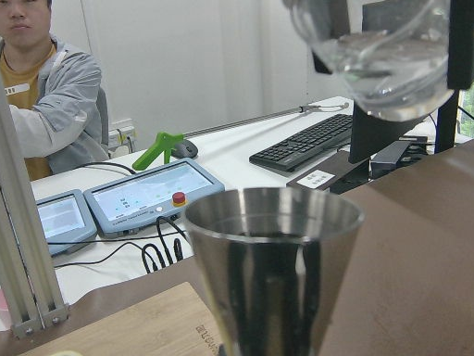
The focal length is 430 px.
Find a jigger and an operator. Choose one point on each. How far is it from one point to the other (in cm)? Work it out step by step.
Jigger: at (271, 273), depth: about 9.6 cm
Operator: at (31, 87), depth: about 125.6 cm
Offset in the image plane: about 62.4 cm
Depth offset = 125.6 - 9.6 = 116.0 cm
Total distance = sqrt(offset in the image plane^2 + depth offset^2) = sqrt(62.4^2 + 116.0^2) = 131.7 cm
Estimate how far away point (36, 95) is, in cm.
126.3
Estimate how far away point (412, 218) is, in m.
0.75
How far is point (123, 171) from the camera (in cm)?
121.0
